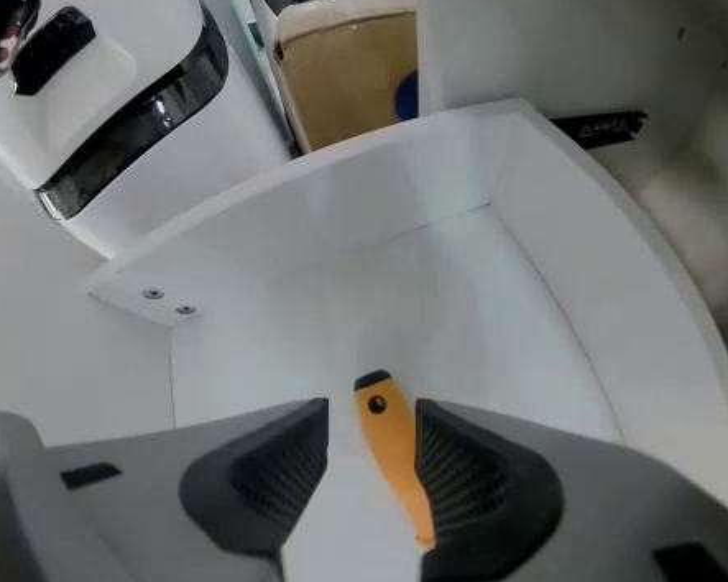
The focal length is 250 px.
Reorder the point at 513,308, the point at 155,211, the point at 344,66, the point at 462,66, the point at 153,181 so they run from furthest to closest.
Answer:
the point at 155,211, the point at 153,181, the point at 344,66, the point at 513,308, the point at 462,66

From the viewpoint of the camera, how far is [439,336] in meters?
0.157

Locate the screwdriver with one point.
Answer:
(396, 471)

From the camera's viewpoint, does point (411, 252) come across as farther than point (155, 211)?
No

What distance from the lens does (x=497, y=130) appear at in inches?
4.85

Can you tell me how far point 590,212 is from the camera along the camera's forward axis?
0.094 metres

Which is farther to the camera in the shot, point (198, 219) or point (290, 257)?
point (290, 257)

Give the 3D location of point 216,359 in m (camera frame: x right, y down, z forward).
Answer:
(-0.119, 0.056, 0.181)

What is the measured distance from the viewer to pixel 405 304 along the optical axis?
0.549 ft

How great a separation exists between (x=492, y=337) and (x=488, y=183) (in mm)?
109

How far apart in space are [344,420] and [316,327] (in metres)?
0.065

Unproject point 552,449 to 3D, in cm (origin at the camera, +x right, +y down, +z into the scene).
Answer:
(5.1, 4.4, 5.2)

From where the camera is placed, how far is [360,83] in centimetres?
19.0

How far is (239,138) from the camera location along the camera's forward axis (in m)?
0.465

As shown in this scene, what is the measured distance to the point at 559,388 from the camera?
5.02 inches

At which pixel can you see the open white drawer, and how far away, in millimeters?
[329, 260], 185 millimeters

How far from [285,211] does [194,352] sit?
0.150 meters

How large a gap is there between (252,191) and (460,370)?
162 mm

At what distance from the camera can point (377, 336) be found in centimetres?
16.4
